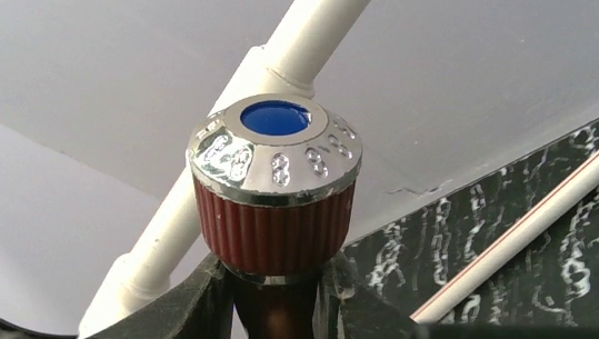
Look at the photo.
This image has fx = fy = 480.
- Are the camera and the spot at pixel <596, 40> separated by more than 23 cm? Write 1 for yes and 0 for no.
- 1
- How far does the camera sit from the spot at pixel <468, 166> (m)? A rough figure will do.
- Around 0.67 m
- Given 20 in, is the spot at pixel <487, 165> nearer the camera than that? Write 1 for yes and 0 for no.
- 0
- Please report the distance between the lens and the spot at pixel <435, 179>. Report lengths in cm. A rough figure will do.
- Around 71 cm
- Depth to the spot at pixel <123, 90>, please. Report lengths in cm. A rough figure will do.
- Around 71 cm
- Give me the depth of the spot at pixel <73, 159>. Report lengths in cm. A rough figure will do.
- Around 87 cm
